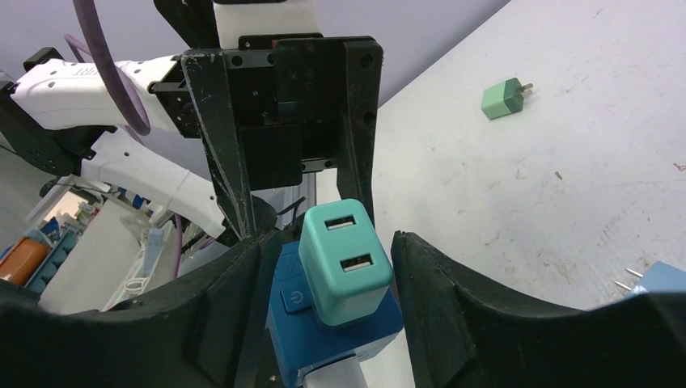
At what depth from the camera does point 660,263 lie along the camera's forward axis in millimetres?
241

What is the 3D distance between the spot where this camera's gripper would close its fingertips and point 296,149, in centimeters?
10.1

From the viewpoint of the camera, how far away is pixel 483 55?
577 millimetres

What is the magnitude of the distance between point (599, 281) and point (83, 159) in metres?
0.56

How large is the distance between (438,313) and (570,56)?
0.49m

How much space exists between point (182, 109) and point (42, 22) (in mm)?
511

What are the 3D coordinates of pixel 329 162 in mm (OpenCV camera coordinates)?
(-8, -23, 258)

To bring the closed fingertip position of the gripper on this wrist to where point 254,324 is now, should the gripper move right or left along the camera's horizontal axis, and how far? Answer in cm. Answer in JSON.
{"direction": "left", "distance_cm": 2.5}

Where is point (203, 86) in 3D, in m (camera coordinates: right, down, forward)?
(-0.071, -0.056, 0.182)

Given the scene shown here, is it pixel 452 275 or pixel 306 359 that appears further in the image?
pixel 306 359

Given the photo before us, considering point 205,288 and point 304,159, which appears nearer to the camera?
point 205,288

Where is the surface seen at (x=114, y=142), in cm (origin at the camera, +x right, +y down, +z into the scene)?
(-29.1, -6.6, 44.8)

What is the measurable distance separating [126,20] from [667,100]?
0.77 meters

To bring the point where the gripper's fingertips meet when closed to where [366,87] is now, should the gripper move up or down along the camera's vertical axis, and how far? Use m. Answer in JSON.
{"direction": "up", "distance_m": 0.079}

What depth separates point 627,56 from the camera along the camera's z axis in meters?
0.39

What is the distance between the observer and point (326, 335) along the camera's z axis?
0.15 metres

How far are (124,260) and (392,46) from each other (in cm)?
257.5

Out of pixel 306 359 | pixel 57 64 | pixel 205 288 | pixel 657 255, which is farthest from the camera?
pixel 57 64

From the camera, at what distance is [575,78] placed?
16.44 inches

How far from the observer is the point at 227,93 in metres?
0.19

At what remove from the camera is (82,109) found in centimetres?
36.1

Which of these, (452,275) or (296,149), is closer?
(452,275)

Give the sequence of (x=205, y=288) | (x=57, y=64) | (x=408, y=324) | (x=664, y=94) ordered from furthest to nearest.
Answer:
(x=57, y=64), (x=664, y=94), (x=408, y=324), (x=205, y=288)

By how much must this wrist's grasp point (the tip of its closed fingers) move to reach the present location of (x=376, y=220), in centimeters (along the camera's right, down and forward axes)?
(5.7, 2.2, 37.6)

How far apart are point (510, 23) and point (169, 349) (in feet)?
2.23

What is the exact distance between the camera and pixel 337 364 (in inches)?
6.01

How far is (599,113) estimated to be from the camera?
368mm
